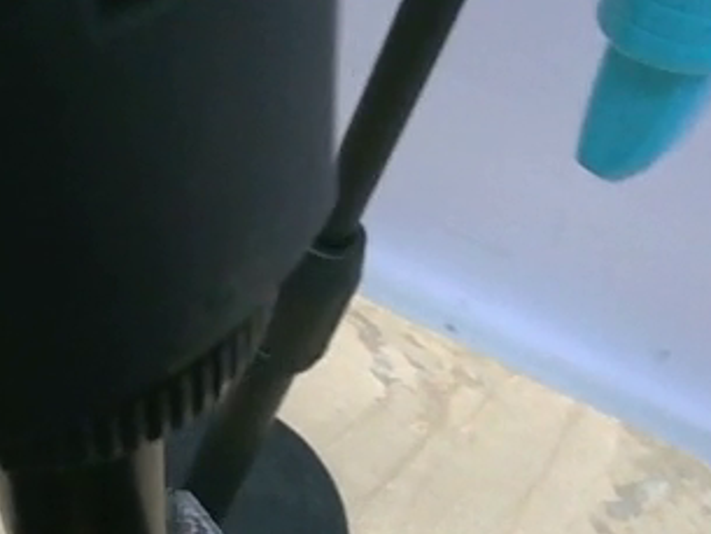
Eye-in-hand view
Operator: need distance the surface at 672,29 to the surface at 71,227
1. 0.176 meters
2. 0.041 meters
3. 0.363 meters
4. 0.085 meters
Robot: 1
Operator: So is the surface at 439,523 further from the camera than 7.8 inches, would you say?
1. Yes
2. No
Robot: 1
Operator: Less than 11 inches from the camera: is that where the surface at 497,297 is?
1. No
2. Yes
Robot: 1
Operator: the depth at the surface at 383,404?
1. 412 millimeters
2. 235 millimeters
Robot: 1
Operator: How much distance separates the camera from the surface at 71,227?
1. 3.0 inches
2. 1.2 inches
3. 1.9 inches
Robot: 3
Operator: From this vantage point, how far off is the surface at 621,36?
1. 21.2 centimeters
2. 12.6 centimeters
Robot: 1
